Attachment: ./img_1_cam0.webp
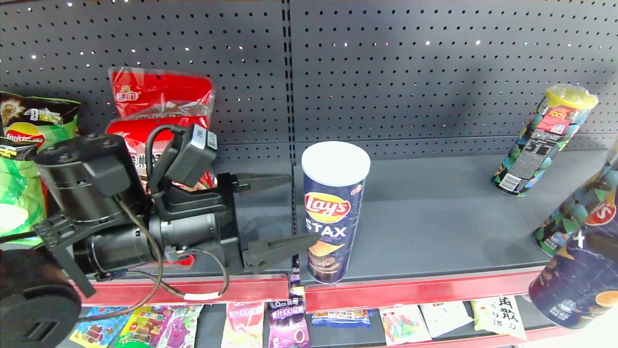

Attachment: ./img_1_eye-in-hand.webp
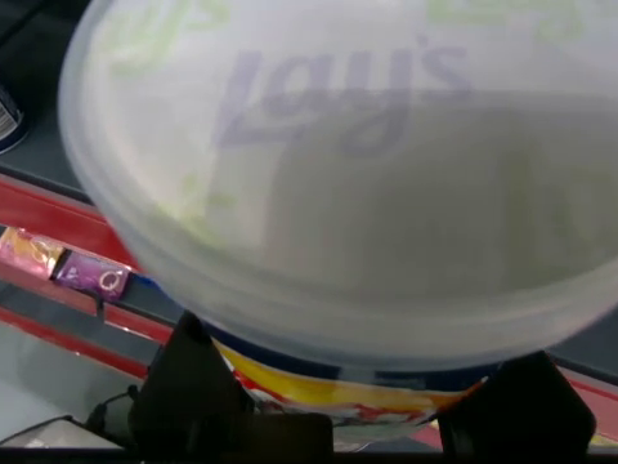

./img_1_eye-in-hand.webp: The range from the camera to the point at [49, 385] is 102.2 cm.
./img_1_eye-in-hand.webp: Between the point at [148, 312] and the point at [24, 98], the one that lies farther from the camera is the point at [148, 312].
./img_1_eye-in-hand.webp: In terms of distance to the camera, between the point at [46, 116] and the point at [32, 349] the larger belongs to the point at [32, 349].
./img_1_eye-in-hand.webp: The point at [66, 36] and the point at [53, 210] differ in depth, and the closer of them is the point at [53, 210].
